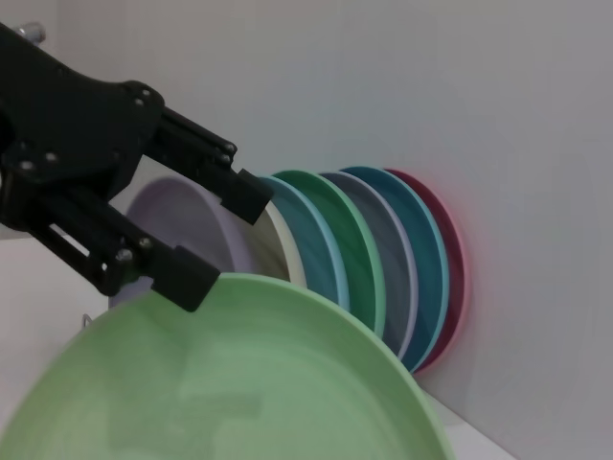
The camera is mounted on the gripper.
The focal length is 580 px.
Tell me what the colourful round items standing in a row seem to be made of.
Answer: They seem to be made of plastic.
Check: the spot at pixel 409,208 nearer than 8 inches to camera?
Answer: No.
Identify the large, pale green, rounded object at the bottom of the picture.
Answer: It looks like a plate or shallow dish.
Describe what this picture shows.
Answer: A black gripper reaches in from the left above a large light green plate or dish, with a row of purple, cream, blue, green and dark pink plates or bowls standing on edge behind it against a plain, pale background.
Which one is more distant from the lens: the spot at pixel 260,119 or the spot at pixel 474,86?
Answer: The spot at pixel 260,119.
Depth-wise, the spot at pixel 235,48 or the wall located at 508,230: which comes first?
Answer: The wall located at 508,230.
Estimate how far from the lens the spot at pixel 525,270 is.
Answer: 18.0 inches.
